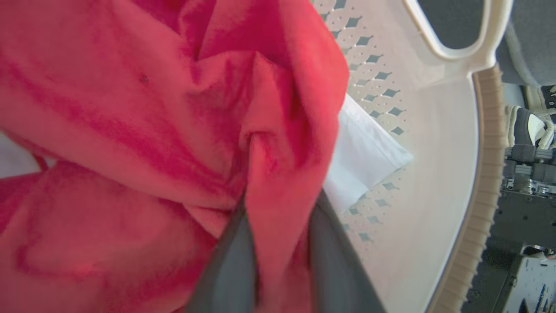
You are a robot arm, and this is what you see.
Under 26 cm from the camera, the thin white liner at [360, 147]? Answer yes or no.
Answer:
Yes.
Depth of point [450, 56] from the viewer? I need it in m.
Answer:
Its depth is about 0.105 m.
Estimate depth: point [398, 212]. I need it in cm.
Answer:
It's about 13.1 cm away.
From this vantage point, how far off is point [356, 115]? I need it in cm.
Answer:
Close to 15.5 cm.
